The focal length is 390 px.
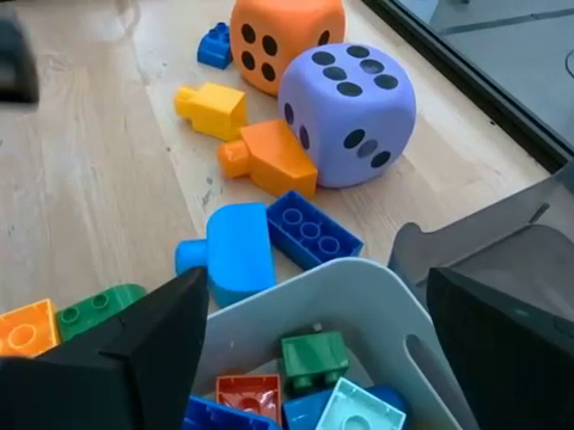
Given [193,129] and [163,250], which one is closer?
[163,250]

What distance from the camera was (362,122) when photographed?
0.251m

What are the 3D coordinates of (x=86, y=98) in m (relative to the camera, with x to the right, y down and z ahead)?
(-0.180, -0.105, 0.344)

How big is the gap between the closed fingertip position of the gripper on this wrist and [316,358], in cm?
9.6

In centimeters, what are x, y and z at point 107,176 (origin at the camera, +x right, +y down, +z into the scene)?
(-13.7, -2.9, 29.2)

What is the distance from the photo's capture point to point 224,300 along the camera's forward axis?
22.4 centimetres

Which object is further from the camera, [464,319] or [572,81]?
[572,81]

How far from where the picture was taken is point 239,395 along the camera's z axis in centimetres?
18.6

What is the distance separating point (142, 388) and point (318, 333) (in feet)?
0.489

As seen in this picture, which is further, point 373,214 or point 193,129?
point 193,129

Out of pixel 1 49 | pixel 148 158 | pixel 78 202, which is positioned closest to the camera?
pixel 1 49

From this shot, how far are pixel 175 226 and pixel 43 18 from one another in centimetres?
32.9

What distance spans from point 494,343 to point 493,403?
13 millimetres

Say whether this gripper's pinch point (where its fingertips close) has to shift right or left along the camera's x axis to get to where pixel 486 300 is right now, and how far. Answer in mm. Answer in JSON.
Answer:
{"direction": "right", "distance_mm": 33}

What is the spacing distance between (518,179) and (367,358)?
0.218m

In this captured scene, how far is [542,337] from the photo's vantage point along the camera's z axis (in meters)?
0.066

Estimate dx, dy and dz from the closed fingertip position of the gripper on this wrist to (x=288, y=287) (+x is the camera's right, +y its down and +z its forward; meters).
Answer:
(-0.009, 0.011, 0.053)

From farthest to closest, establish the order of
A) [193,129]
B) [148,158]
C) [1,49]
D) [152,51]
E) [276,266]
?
[152,51] → [193,129] → [148,158] → [276,266] → [1,49]

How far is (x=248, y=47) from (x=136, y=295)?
9.29 inches

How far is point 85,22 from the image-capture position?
42.0 cm

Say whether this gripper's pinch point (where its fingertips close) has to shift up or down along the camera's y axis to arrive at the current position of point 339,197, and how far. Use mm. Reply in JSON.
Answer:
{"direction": "up", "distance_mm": 32}

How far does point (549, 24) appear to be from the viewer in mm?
2373

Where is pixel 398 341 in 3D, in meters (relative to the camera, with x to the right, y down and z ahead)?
(0.051, 0.057, 0.175)

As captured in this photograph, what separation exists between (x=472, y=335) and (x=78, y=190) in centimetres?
28.0

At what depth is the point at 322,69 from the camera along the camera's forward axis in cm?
26.3

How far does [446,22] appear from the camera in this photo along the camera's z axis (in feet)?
7.524

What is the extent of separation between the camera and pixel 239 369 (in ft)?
0.648
